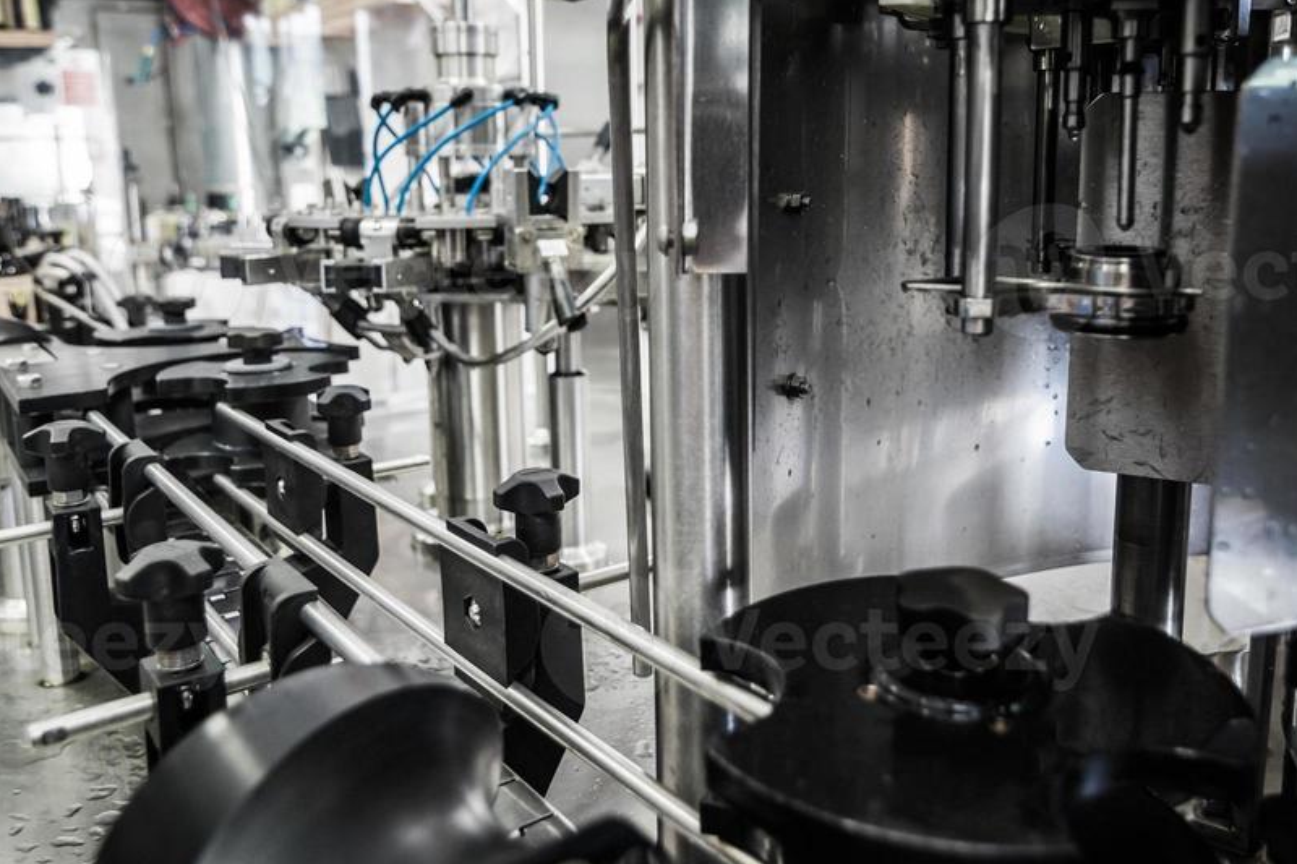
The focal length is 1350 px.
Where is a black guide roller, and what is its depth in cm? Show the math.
Position in the image: (980, 765)
Endpoints: (704, 660), (1242, 822)
Apparent span = √((1242 − 704)² + (822 − 660)²) = 562 px
Physical span ≈ 24.8 cm
Depth = focal length × physical span / apparent span = 1350 × 24.8 / 562 = 59.6 cm
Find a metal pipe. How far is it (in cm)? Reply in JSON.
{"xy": [689, 402], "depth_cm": 88.2}
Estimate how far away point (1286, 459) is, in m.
0.56
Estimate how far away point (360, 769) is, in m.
0.55
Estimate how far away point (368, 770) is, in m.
0.56
